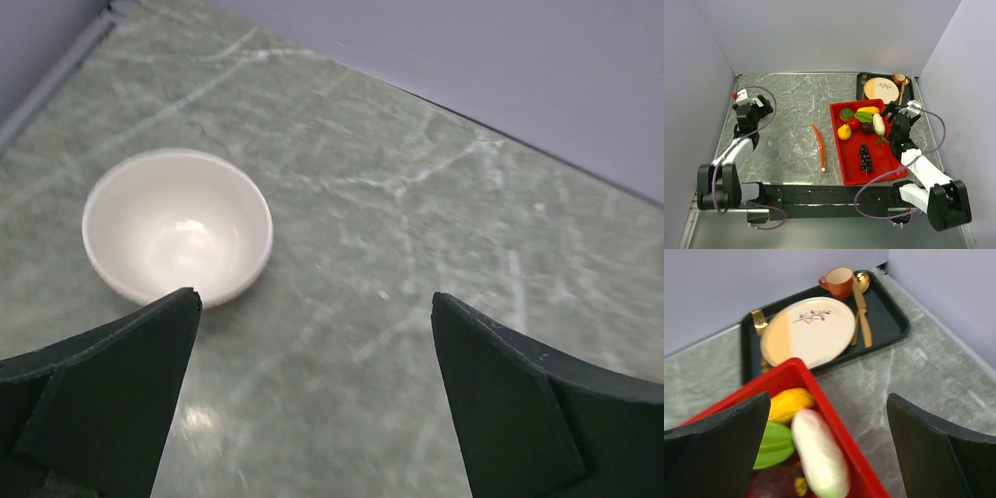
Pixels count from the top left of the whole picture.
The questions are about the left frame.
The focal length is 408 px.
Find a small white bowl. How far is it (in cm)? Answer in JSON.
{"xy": [176, 228], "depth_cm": 31.0}
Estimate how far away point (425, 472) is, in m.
0.304
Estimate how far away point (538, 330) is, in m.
0.400
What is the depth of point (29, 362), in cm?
7.9
